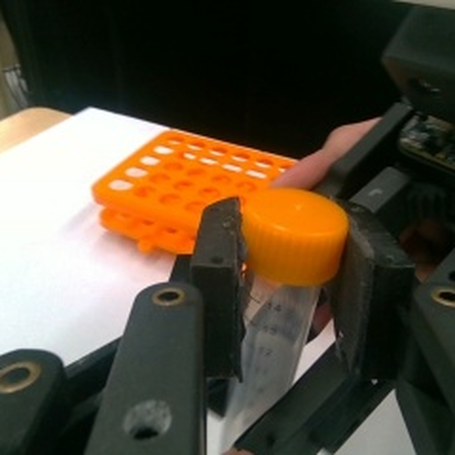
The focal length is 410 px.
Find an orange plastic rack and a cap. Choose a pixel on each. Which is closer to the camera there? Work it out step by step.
Orange plastic rack: at (186, 171), depth ≈ 34.7 cm
Cap: at (294, 224), depth ≈ 9.1 cm
Compare the depths: 9.1 < 34.7
Closer: cap
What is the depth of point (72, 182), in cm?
40.7
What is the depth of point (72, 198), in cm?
38.9
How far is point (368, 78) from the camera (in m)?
0.923
